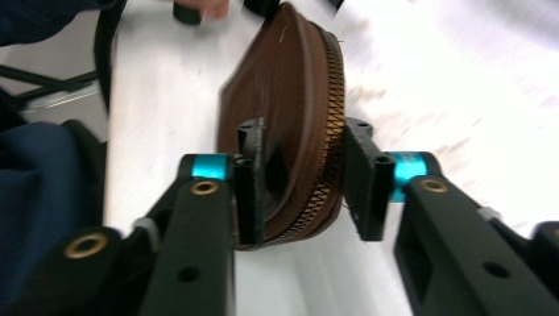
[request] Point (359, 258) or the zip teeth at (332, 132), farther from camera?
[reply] point (359, 258)
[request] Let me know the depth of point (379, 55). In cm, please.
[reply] 20.3 centimeters
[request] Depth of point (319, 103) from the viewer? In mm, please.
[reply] 99 millimeters
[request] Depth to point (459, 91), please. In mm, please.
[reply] 173 millimeters
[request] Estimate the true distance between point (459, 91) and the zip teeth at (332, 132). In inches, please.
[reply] 4.8 inches
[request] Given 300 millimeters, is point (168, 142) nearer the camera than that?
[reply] yes
